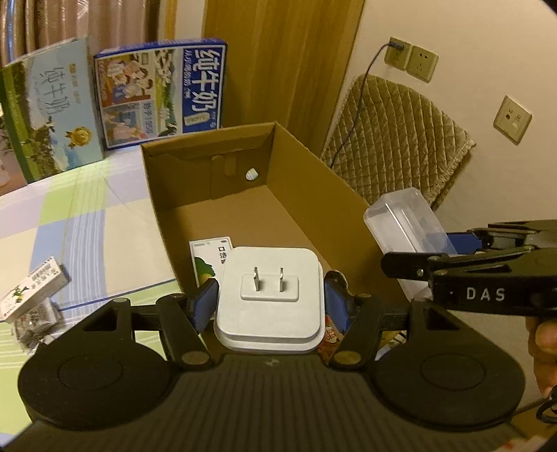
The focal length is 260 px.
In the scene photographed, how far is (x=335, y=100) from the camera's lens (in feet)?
2.778

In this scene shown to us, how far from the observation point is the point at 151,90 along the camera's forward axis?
1.478ft

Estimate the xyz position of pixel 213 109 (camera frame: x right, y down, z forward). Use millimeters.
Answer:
(-133, -255, 545)

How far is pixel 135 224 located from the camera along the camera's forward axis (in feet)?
1.228

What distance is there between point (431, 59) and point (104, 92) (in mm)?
792

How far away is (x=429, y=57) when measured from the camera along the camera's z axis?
1.651 ft

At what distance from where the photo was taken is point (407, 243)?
0.165m

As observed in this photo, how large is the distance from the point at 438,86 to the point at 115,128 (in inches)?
31.57

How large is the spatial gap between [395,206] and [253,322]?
0.426 feet

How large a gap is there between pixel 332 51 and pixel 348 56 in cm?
8.1

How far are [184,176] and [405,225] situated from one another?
0.313 metres

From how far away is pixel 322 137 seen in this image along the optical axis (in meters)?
0.950

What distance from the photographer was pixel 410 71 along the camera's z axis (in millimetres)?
573

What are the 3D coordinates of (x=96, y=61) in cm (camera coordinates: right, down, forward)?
(-33.9, -31.0, 34.8)

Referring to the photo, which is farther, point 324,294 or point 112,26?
point 112,26

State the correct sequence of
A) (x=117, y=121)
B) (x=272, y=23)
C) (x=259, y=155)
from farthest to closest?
(x=272, y=23)
(x=117, y=121)
(x=259, y=155)

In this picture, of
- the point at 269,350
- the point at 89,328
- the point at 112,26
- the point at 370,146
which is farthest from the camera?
the point at 112,26

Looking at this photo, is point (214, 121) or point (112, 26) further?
point (112, 26)

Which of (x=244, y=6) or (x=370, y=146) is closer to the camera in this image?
(x=244, y=6)

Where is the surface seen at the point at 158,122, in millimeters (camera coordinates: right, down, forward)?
(-251, -218, 510)

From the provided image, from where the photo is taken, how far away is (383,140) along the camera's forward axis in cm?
67.2

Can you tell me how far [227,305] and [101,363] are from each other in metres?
0.082

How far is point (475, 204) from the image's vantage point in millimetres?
533
